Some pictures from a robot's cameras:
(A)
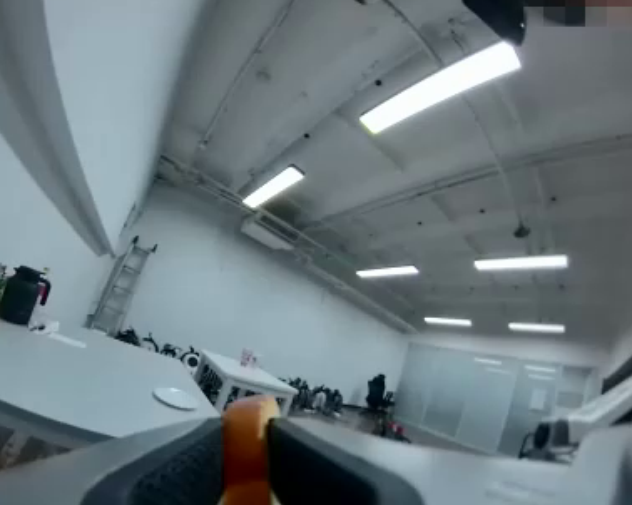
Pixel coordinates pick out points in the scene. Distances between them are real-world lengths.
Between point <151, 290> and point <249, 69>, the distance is 3.26 m.
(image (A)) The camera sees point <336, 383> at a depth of 5.42 m.
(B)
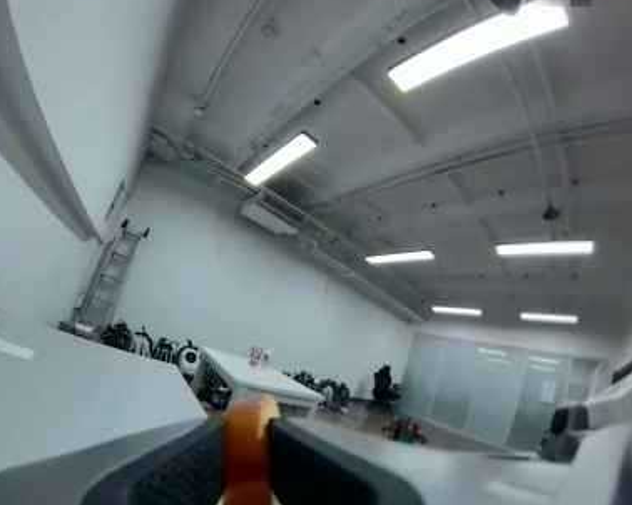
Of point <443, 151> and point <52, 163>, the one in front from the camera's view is point <52, 163>.
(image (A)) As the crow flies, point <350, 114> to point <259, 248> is 2.95 m.
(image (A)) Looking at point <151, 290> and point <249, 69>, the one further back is point <151, 290>.
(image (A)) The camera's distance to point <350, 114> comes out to 2.58 m.
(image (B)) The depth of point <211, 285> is 3.66 m.
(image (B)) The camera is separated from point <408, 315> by 6.94 m.
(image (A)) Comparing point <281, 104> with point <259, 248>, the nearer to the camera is point <281, 104>.
